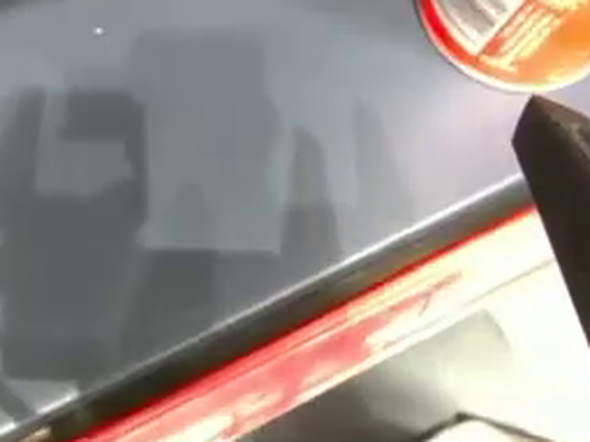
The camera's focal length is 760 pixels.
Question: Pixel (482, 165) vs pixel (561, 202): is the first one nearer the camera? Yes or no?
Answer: no

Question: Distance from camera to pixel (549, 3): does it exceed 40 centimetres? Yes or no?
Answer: no

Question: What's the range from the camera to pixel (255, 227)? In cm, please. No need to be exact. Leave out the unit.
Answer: 24

